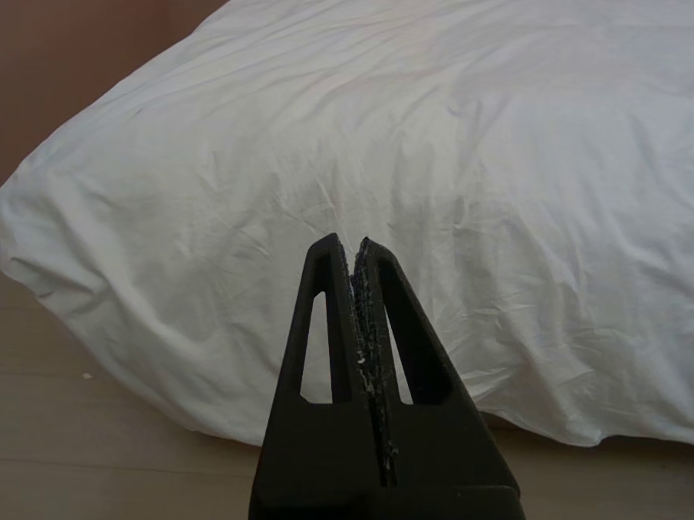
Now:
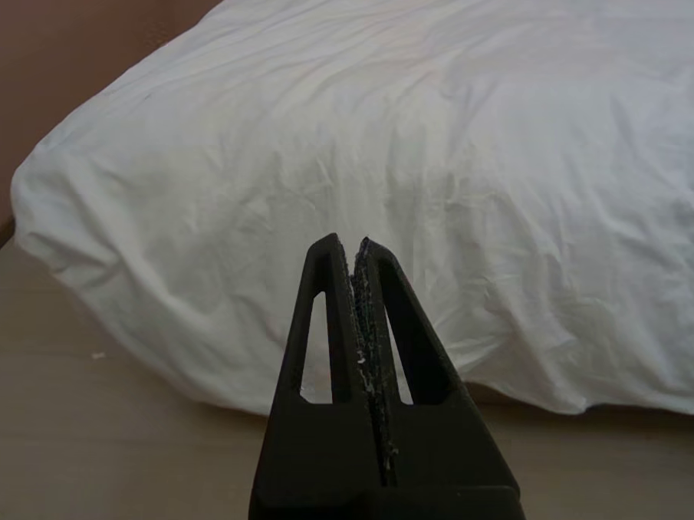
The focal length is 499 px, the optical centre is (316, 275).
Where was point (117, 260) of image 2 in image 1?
[105, 286]
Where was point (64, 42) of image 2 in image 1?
[59, 48]
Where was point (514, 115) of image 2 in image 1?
[526, 134]
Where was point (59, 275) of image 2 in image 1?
[44, 301]
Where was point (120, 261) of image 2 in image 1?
[107, 287]
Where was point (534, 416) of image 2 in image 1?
[543, 441]
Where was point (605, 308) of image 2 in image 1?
[624, 340]
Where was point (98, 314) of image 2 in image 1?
[85, 342]
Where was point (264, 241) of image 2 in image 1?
[260, 267]
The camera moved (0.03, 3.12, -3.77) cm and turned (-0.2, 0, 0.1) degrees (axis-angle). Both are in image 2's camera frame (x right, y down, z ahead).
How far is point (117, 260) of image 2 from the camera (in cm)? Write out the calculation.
Match in image 1: (105, 286)
Lens distortion: small
Without the rotation = (105, 286) rotated by (0.2, 0, -0.1) degrees = (105, 285)
Parallax in y = 285 - 260 = 25 px
Pixels from centre = 285 - 275 = 10 px
Depth = (focal length * move down - pixels from centre * move ahead) / parallax = (499 * 3.12 - 10 * (-3.77)) / 25 = (1556.88 - (-37.7)) / 25 = 1594.58 / 25 = 63.8 cm
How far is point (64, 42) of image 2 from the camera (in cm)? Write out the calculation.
Match in image 1: (59, 48)
Lens distortion: small
Without the rotation = (59, 48) rotated by (0.2, 0, -0.1) degrees = (58, 46)
Parallax in x = 58 - 64 = -6 px, too small to triangulate
Depth by eye: about 165.7 cm
